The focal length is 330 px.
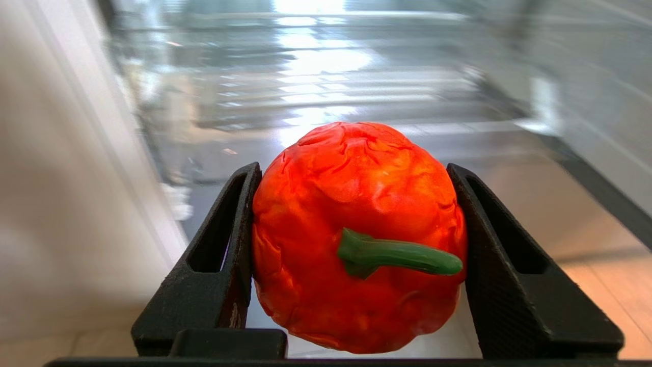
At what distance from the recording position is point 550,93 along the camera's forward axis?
376mm

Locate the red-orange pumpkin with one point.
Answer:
(356, 229)

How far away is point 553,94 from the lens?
0.374 m

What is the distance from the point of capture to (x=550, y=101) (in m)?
0.381

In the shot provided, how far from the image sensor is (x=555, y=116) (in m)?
0.386

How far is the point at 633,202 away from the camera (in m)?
0.335
